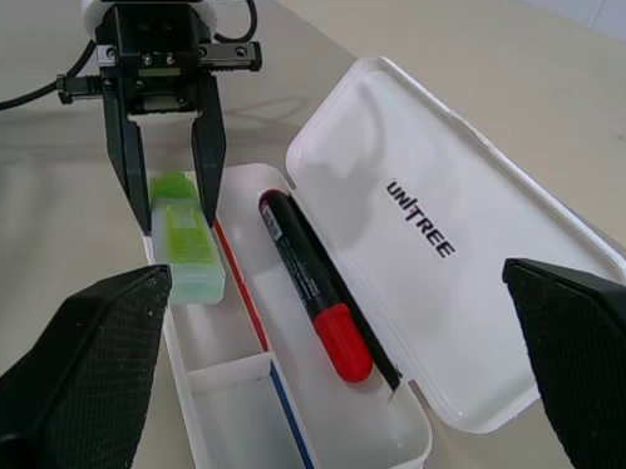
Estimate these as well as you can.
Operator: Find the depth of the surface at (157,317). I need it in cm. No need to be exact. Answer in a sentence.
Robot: The distance from the camera to the surface at (157,317) is 9 cm.
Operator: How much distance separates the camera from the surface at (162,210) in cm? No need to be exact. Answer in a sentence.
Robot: Looking through the camera, the surface at (162,210) is about 23 cm away.
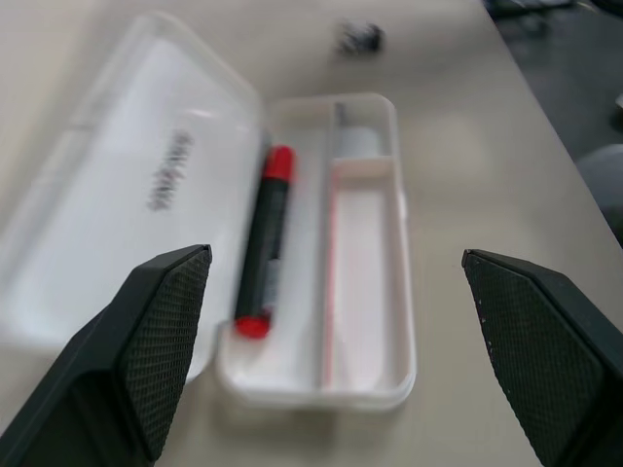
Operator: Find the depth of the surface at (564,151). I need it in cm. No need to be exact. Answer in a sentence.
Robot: The distance from the camera to the surface at (564,151) is 24 cm.
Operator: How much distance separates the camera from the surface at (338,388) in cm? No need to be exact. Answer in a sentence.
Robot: Looking through the camera, the surface at (338,388) is about 17 cm away.
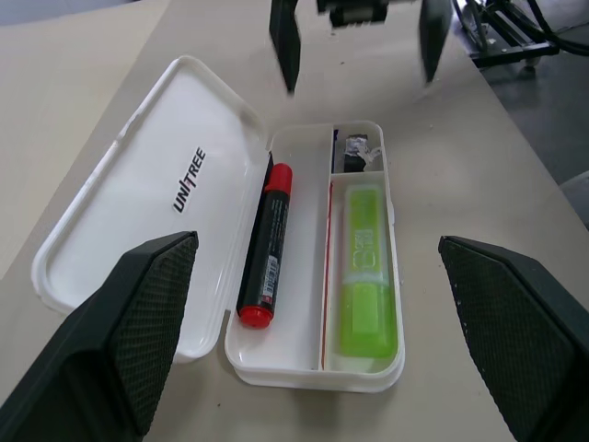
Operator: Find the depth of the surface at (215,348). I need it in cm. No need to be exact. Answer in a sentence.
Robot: The distance from the camera to the surface at (215,348) is 19 cm.
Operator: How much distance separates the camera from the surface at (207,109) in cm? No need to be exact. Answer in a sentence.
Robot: Looking through the camera, the surface at (207,109) is about 24 cm away.
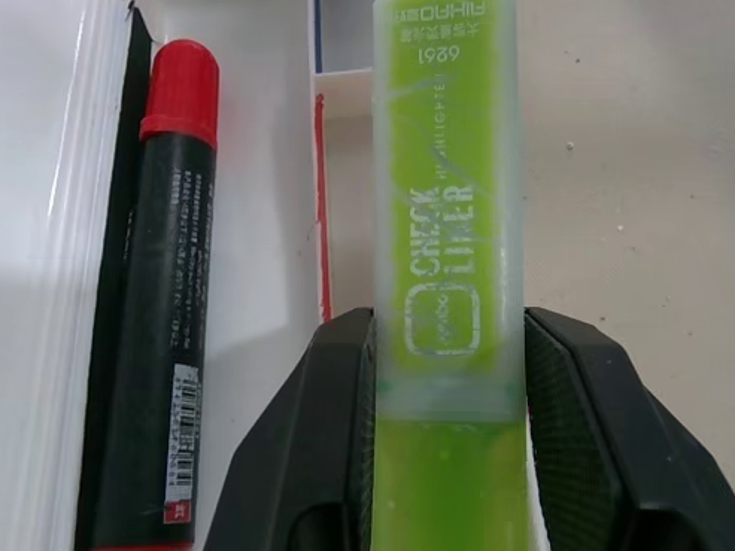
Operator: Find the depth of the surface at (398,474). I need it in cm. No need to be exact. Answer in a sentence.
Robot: The distance from the camera to the surface at (398,474) is 9 cm.
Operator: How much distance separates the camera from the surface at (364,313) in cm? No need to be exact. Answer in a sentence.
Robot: Looking through the camera, the surface at (364,313) is about 10 cm away.
